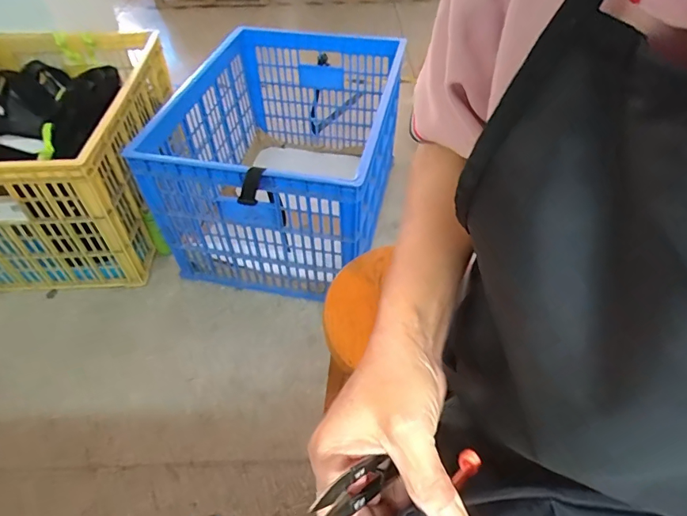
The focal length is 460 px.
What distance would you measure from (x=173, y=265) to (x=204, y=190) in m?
0.460

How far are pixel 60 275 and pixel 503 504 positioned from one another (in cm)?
180.8

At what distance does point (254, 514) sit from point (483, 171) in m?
1.103

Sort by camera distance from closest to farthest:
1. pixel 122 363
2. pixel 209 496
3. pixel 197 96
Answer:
pixel 209 496 → pixel 122 363 → pixel 197 96

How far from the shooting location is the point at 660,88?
0.412 ft

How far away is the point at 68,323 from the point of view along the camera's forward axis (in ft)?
5.047

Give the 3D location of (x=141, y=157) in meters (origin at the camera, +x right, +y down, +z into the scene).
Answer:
(-0.556, -0.277, 1.253)

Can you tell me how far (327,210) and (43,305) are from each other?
1150mm

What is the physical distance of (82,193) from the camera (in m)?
1.329

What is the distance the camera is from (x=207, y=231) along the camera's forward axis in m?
1.464

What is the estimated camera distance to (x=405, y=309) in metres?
0.264

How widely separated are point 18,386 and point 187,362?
521mm

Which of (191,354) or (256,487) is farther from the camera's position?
(191,354)

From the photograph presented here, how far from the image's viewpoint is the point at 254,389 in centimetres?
133.0

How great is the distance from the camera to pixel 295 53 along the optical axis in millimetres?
1774

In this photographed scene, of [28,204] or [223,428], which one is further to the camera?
[28,204]

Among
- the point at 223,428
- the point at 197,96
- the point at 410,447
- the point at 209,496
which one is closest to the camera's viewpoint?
the point at 410,447

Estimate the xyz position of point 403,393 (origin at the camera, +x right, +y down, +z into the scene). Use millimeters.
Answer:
(28, 65, 217)

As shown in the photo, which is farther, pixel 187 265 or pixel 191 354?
pixel 187 265

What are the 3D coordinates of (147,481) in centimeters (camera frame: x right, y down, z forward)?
(-49.1, 56.1, 114.4)

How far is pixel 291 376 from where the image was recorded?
135.9cm

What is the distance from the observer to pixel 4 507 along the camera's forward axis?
1.086m

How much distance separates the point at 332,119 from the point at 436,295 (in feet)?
6.125
